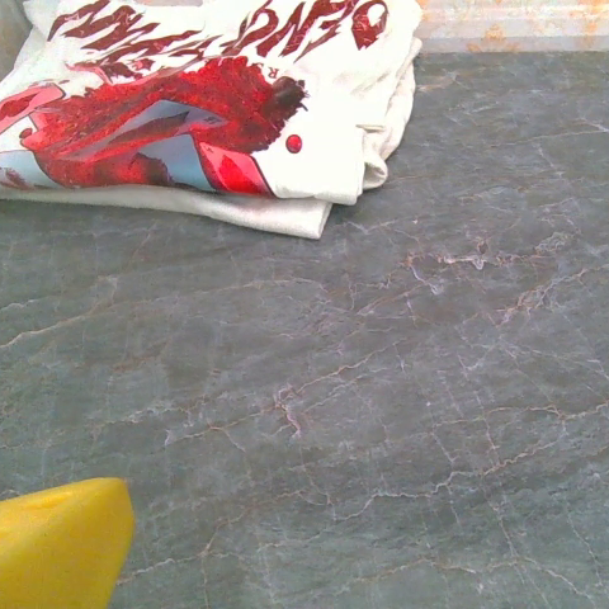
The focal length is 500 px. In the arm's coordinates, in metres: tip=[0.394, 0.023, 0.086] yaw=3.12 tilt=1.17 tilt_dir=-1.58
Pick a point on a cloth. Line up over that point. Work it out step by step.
Cloth: pixel (256, 113)
Spot straight below the gripper: (384, 582)
Offset right in the image ≈ -0.064 m
Offset up in the image ≈ 0.213 m
Image right, in the arm's axes = (cos(yaw), sin(yaw)) = (cos(3.12), sin(3.12)) = (-1.000, 0.022)
Image up, in the arm's axes = (-sin(yaw), cos(yaw)) = (-0.022, -1.000)
Move = offset right × image right + offset up × image up = -0.064 × (-1.000, 0.022) + 0.213 × (-0.022, -1.000) = (0.059, -0.214) m
Target = tip + move = (0.394, 0.023) + (0.059, -0.214) = (0.453, -0.191) m
Length of the move = √(0.059² + (-0.214)²) = 0.222 m
Already lined up (within 0.02 m)? 0.222 ≥ 0.02, so no
